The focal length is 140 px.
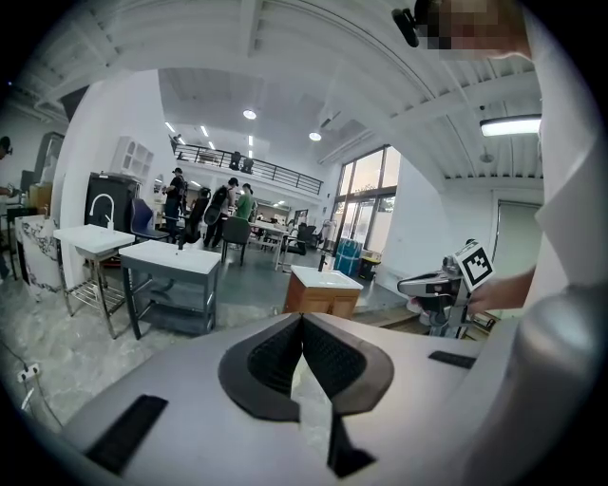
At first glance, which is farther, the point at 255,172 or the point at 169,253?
the point at 255,172

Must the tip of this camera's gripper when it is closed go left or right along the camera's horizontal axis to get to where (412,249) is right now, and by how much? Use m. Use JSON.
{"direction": "right", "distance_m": 2.458}

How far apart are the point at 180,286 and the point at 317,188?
6903mm

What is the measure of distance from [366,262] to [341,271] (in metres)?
0.691

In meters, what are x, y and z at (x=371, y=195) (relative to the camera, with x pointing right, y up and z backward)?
(2.419, 1.668, -4.482)

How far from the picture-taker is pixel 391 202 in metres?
3.793

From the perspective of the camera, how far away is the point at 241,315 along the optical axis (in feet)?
4.289

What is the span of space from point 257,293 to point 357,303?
4.891 feet

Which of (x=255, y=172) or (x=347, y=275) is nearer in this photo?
(x=347, y=275)

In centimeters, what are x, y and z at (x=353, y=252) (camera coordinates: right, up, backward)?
(128.3, -20.5, -337.2)

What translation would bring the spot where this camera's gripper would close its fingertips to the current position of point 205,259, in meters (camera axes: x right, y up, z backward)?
(-0.744, -0.070, -0.875)

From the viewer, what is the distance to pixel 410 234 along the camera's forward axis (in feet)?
9.215

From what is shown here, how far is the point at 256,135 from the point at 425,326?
8.175 m

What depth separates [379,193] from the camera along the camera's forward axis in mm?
4187

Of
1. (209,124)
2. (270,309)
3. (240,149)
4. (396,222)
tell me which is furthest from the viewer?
(240,149)

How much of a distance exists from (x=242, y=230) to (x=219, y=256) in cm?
102.9

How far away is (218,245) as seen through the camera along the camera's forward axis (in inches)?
122.80

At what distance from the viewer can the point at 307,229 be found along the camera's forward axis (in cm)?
289.2

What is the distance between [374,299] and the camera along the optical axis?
2298 millimetres

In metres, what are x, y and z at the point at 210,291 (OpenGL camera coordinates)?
(-0.781, -0.417, -1.083)

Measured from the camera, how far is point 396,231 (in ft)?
10.453

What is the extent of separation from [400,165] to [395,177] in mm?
487

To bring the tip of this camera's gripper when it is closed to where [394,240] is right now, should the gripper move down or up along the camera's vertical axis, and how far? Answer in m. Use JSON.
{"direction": "up", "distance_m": 0.128}

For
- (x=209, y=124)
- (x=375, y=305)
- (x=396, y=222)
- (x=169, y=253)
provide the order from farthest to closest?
(x=209, y=124) → (x=396, y=222) → (x=375, y=305) → (x=169, y=253)

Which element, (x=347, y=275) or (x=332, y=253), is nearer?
(x=347, y=275)

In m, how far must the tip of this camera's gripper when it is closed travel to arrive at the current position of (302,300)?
1.036

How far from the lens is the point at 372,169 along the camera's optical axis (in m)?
4.616
